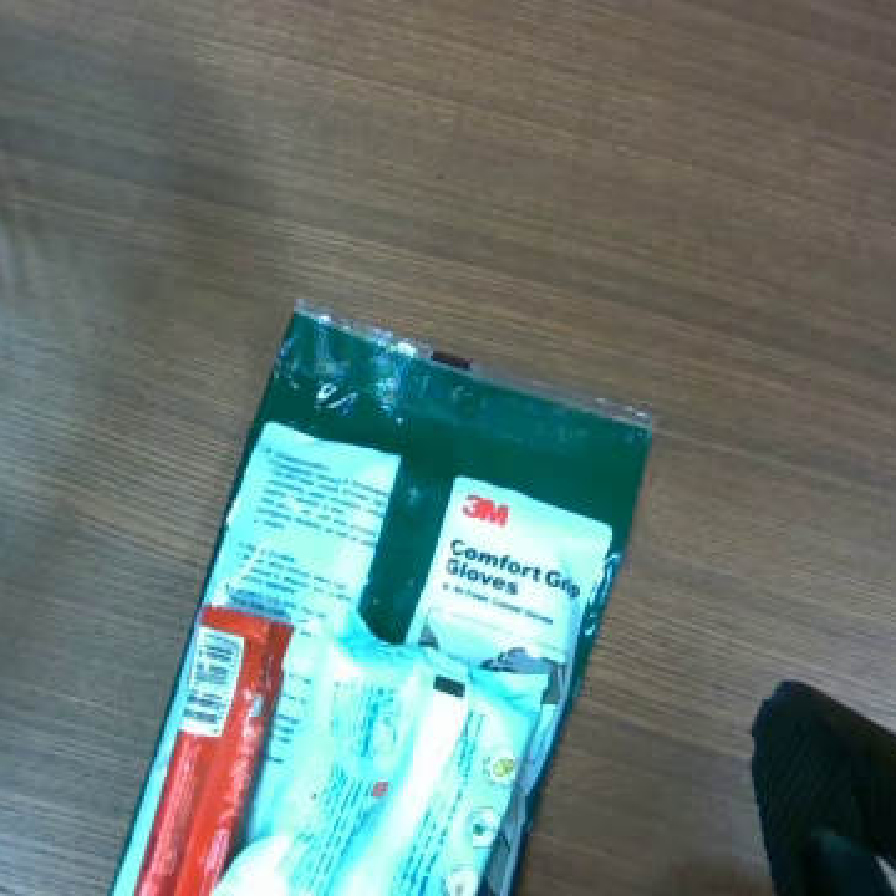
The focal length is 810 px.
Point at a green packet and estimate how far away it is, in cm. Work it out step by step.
Position in the image: (424, 533)
Edge pixels: (208, 581), (573, 697)
Size in the image = √((573 − 208)² + (697 − 581)²) = 383 px
True size ≈ 13.6 cm
Distance from the camera = focal length × true size ÷ size in the image = 810 × 13.6 ÷ 383 = 28.8 cm
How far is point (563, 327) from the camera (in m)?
0.314
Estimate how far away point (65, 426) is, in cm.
30.0
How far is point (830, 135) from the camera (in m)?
0.332
